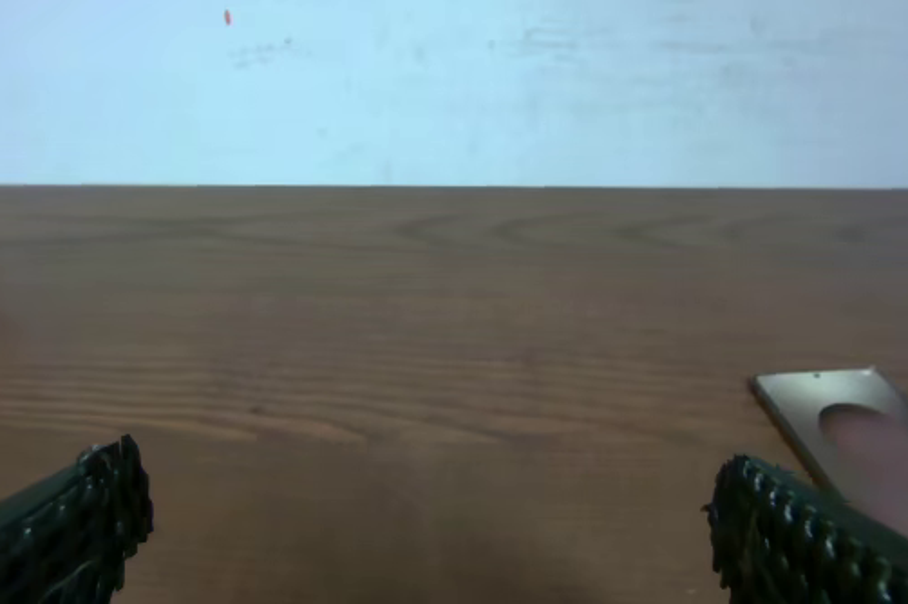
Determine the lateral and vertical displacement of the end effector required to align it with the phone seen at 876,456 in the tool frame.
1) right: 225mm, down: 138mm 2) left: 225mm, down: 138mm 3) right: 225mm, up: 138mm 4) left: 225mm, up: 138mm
1)
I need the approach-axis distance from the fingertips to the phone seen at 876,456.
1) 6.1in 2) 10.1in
1)
